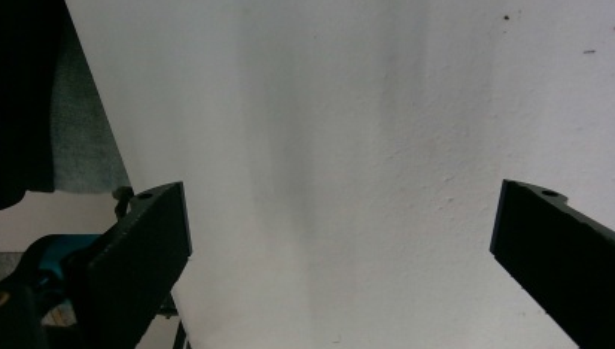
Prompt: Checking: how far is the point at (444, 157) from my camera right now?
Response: 158 millimeters

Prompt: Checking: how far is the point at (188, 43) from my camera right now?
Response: 141 millimeters

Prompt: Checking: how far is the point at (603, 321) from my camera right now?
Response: 64 millimeters

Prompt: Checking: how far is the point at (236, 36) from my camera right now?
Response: 140 millimeters

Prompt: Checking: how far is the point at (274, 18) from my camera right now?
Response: 137 millimeters

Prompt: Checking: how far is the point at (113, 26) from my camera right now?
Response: 139 millimeters

